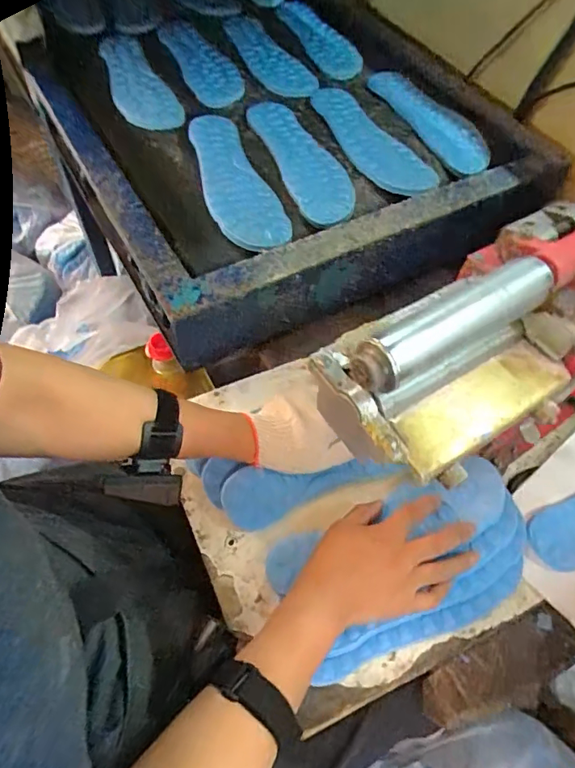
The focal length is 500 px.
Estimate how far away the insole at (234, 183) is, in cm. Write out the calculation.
Opposite edges: (193, 119), (269, 249)
True size ≈ 19.0 cm
Apparent size = sqrt((269 - 193)^2 + (249 - 119)^2) = 151 px
Depth = focal length * true size / apparent size = 500 * 19.0 / 151 = 62.9 cm
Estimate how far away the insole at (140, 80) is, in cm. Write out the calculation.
Opposite edges: (105, 37), (169, 130)
True size ≈ 16.6 cm
Apparent size = sqrt((169 - 105)^2 + (130 - 37)^2) = 113 px
Depth = focal length * true size / apparent size = 500 * 16.6 / 113 = 73.5 cm
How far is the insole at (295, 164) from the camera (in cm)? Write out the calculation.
Opposite edges: (271, 102), (340, 222)
True size ≈ 18.5 cm
Apparent size = sqrt((340 - 271)^2 + (222 - 102)^2) = 138 px
Depth = focal length * true size / apparent size = 500 * 18.5 / 138 = 67.0 cm
